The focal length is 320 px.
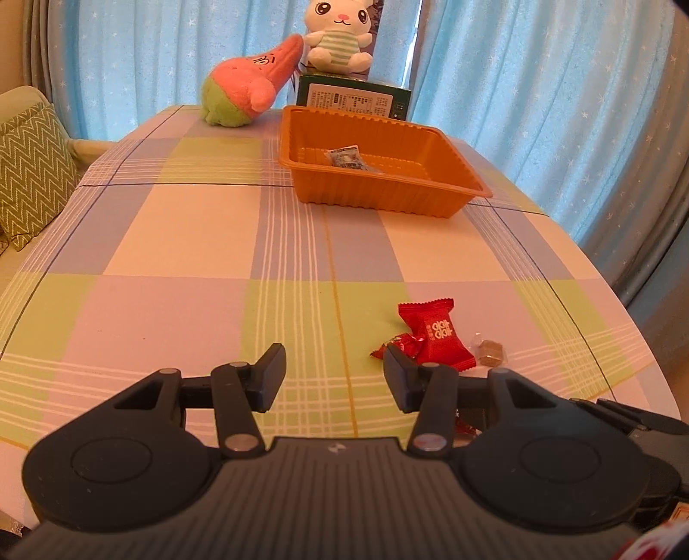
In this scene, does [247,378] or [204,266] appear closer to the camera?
[247,378]

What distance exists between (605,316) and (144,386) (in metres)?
0.50

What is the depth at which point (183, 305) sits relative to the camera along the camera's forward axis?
9.62 inches

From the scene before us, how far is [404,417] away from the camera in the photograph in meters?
0.21

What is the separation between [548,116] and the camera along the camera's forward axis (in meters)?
0.74

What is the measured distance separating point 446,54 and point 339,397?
92.8 cm

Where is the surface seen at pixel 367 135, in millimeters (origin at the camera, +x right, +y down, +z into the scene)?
(52, -229, 503)

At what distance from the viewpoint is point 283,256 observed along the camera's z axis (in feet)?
1.03

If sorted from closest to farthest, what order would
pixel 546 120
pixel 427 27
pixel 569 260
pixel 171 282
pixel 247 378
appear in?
pixel 247 378 → pixel 171 282 → pixel 569 260 → pixel 427 27 → pixel 546 120

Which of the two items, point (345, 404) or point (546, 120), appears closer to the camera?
point (345, 404)

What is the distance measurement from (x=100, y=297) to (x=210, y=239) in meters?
0.13

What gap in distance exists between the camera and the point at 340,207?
15.71 inches

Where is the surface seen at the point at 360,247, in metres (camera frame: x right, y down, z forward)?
(0.026, -0.027, 0.345)

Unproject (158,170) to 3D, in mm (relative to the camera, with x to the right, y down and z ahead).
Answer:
(-257, -148, 398)

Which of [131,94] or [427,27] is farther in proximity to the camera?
[131,94]

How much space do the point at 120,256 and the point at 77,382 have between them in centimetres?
14.2

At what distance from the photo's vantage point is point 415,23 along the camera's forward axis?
0.61m

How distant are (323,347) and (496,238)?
31.7 centimetres

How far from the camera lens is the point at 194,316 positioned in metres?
0.24

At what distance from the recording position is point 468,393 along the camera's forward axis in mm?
88

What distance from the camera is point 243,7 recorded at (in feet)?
2.10

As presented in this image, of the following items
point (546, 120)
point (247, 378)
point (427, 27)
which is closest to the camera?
point (247, 378)

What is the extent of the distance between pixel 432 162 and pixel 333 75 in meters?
0.23
